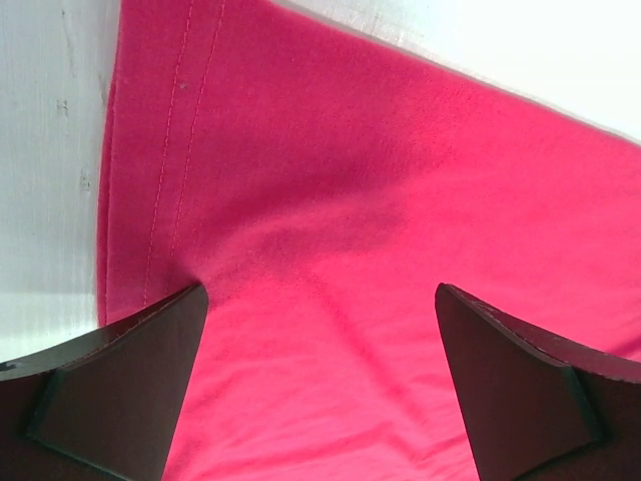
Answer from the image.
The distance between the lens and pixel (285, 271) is sixteen centimetres.
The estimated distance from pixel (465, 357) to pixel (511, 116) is nine centimetres.
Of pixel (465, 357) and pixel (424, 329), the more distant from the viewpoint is pixel (424, 329).
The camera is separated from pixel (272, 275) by sixteen centimetres.
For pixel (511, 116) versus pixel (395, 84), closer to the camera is pixel (395, 84).
